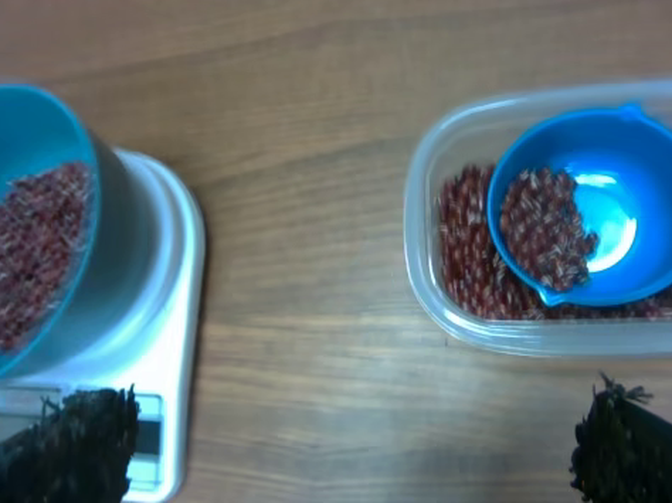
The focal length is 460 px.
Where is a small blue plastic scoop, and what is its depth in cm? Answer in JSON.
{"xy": [659, 221], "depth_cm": 20.9}
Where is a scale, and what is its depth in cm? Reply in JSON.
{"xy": [143, 353], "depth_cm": 28.3}
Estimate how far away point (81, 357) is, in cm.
27.5
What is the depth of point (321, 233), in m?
0.301
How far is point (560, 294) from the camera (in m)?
0.199
